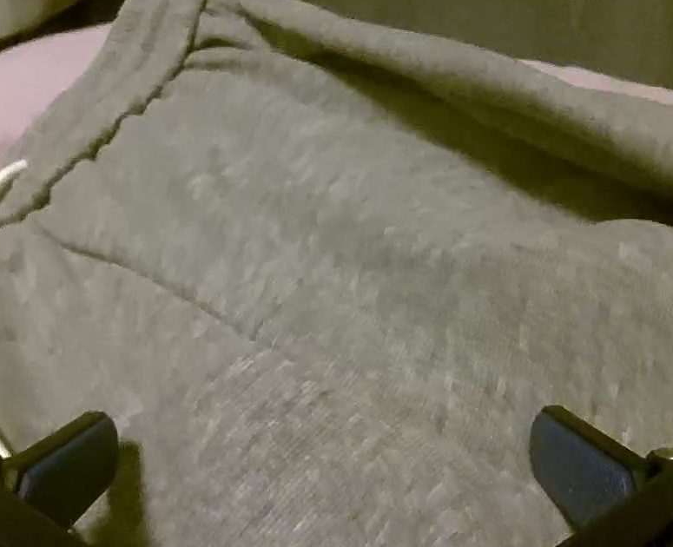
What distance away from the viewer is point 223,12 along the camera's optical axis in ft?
1.082

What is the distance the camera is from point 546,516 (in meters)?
0.122

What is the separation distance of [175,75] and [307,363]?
0.656ft

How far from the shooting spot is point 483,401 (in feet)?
0.478

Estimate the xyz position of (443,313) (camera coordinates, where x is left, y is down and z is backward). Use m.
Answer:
(-0.027, 0.010, -0.165)

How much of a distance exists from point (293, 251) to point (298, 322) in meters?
0.028

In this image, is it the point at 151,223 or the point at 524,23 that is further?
the point at 524,23

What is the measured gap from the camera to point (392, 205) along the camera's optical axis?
19.8 cm

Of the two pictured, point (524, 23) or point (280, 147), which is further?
point (524, 23)

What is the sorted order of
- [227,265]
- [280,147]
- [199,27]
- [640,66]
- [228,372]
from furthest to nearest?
[640,66] > [199,27] > [280,147] > [227,265] > [228,372]

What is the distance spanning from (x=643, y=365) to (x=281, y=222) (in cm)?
11.3

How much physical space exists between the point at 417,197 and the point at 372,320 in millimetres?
51

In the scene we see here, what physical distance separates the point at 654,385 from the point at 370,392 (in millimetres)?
66

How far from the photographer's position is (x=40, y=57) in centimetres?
44.2

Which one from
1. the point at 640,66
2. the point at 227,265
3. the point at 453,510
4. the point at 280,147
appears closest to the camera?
the point at 453,510

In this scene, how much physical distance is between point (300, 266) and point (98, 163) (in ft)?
0.363

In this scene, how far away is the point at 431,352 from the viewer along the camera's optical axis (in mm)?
158

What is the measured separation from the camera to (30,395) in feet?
0.518

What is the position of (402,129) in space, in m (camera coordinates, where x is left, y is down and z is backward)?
(-0.024, -0.053, -0.238)

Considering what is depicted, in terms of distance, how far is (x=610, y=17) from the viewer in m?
0.831

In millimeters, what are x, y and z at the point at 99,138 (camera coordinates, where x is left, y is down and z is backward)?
(99, -56, -259)

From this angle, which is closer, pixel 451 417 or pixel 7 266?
pixel 451 417

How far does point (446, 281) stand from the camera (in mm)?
171
